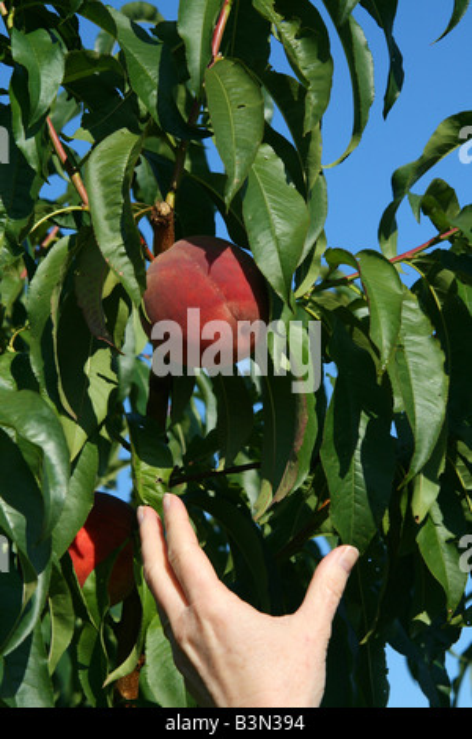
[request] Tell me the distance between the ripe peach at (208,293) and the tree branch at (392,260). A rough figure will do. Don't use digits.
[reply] Sixteen centimetres
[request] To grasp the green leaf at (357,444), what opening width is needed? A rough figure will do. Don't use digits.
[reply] Four centimetres
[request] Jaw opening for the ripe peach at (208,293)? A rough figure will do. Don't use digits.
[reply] Seven centimetres
